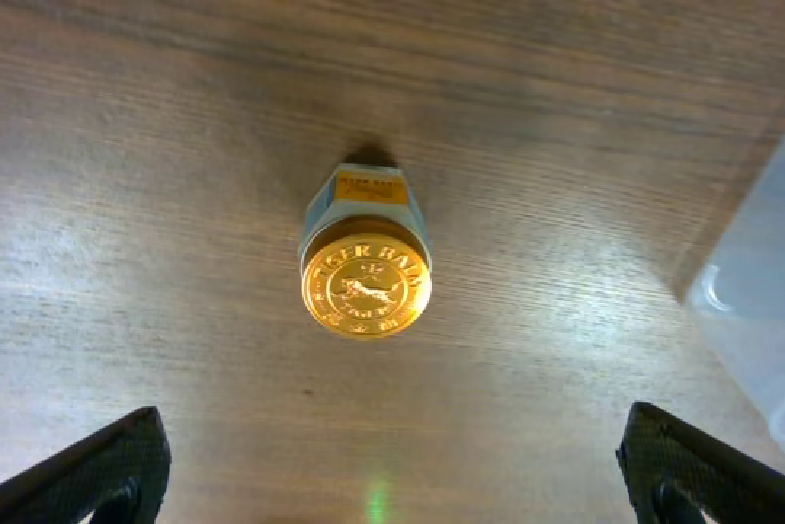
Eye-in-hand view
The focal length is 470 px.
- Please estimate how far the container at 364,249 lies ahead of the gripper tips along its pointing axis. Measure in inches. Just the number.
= 2.0
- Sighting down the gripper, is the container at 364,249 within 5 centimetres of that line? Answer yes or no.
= yes
